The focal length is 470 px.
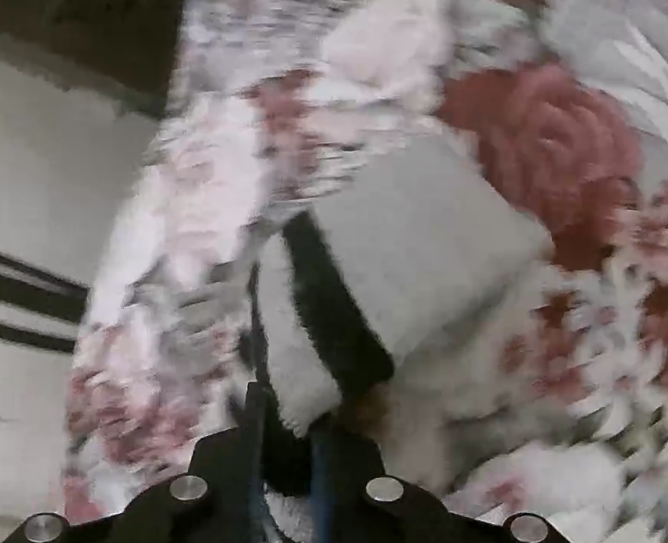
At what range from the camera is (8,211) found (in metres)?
0.58

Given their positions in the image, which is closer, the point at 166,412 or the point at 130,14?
the point at 166,412

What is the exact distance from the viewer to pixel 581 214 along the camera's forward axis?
0.12 m

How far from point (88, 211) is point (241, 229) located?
55.8 centimetres

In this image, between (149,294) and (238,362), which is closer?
(238,362)

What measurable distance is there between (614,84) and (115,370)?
0.28m

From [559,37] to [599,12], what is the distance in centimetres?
1.8

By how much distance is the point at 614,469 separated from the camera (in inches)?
4.04

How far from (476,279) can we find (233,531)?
0.282 feet

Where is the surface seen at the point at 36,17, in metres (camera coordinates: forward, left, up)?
(0.351, 0.289, 0.258)

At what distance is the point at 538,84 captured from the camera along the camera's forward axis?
138mm

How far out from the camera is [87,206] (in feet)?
2.14

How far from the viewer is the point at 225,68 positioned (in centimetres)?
25.1

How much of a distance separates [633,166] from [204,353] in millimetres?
196

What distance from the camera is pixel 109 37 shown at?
1.304ft

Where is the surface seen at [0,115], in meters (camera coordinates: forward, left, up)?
(0.537, 0.482, 0.234)

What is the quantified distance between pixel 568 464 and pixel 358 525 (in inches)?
2.91

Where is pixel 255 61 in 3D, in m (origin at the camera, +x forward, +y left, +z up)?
(0.234, 0.040, 0.113)

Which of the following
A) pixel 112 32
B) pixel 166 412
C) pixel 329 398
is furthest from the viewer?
pixel 112 32

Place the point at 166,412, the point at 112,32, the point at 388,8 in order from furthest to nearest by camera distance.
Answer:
the point at 112,32 → the point at 166,412 → the point at 388,8

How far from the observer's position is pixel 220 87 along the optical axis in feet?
0.82

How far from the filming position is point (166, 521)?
0.07 meters

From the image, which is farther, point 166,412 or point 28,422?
point 28,422
